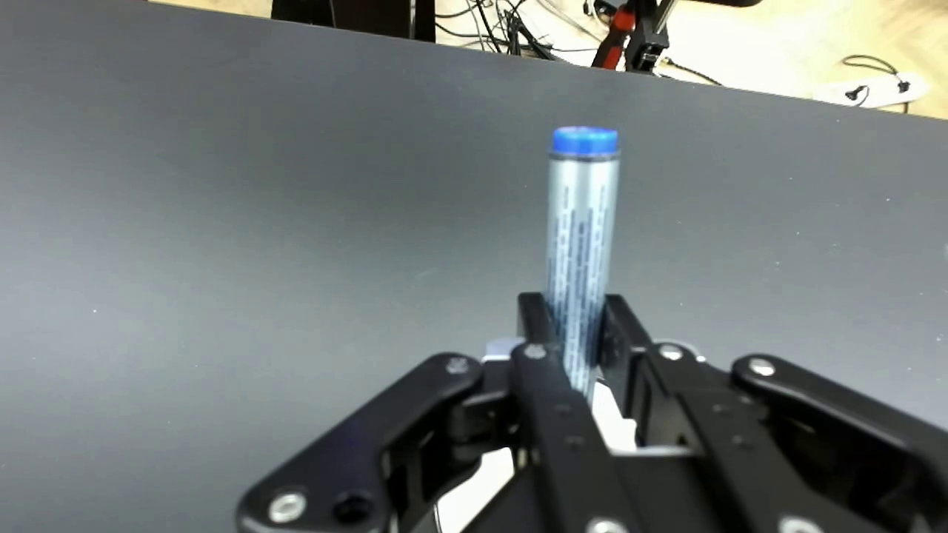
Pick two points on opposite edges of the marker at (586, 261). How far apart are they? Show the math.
True size: about 1.8 cm
Edge pixels: (547, 259), (609, 263)
Size in pixels = sqrt((609 - 547)^2 + (263 - 259)^2) = 62 px
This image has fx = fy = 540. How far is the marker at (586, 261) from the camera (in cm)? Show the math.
Depth = focal length * true size / size in pixels = 540 * 1.8 / 62 = 15.7 cm
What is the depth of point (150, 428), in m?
0.27
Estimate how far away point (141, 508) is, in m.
0.26
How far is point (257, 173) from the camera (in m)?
0.34
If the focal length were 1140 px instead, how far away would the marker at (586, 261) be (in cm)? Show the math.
Depth = focal length * true size / size in pixels = 1140 * 1.8 / 62 = 33.1 cm
